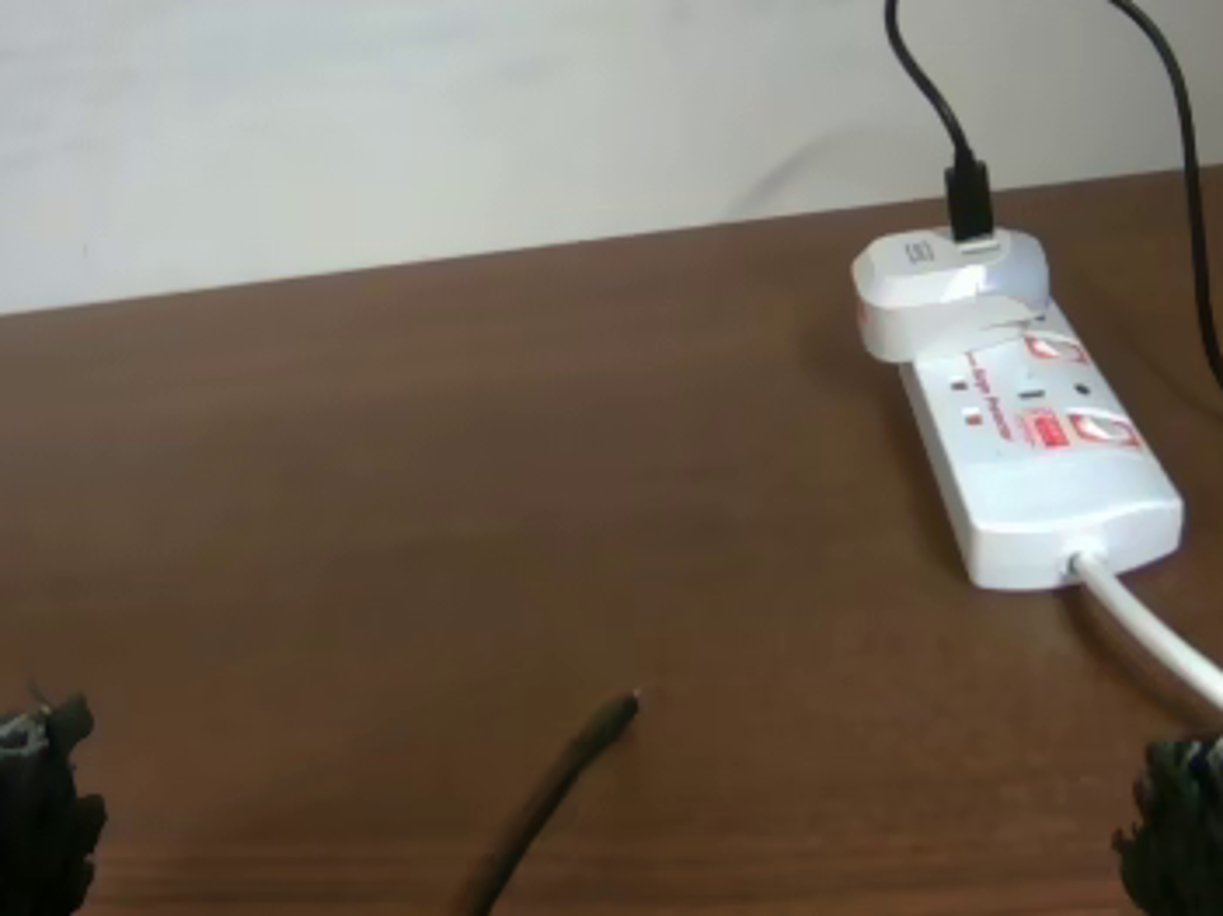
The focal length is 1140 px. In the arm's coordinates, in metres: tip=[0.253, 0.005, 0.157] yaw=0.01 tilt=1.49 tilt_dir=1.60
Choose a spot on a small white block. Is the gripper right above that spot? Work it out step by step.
Small white block: at (935, 280)
Where the gripper would land: below the picture
Offset right in the picture ≈ 0.093 m
Offset up in the picture ≈ 0.315 m
Picture right, in the arm's axes = (cos(yaw), sin(yaw)) = (cos(0.01), sin(0.01)) = (1.000, 0.010)
Picture up, in the arm's axes = (-sin(yaw), cos(yaw)) = (-0.010, 1.000)
Move = offset right * picture right + offset up * picture up = 0.093 * (1.000, 0.010) + 0.315 * (-0.010, 1.000) = (0.090, 0.316) m
Target = tip + move = (0.253, 0.005) + (0.090, 0.316) = (0.343, 0.321) m
Length of the move = sqrt(0.090^2 + 0.316^2) = 0.329 m
Lined up (within 0.02 m)? 0.329 >= 0.02, so no
